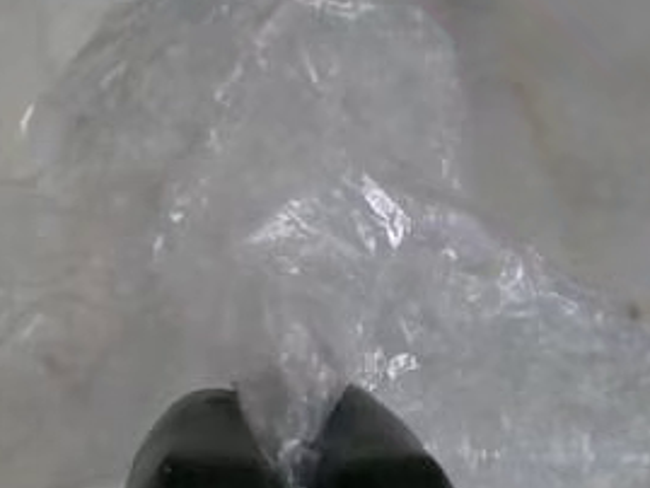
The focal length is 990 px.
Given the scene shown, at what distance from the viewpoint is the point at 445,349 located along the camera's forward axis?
0.388 ft

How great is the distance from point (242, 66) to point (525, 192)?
0.668 meters

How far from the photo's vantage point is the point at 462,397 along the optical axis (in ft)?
0.387

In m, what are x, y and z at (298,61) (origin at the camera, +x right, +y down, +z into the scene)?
(-0.004, -0.023, 0.130)

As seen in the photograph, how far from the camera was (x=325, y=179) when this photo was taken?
11.9 cm

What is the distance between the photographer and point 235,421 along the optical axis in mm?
81

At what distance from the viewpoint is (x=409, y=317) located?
0.116 metres

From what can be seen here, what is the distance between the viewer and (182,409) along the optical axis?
0.279 ft

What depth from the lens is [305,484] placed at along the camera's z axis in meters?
0.077

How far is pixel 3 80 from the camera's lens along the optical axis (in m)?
0.680

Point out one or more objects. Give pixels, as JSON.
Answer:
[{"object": "crumpled clear plastic sheet", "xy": [382, 291]}]

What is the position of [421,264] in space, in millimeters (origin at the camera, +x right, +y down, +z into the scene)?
(11, 3, 119)
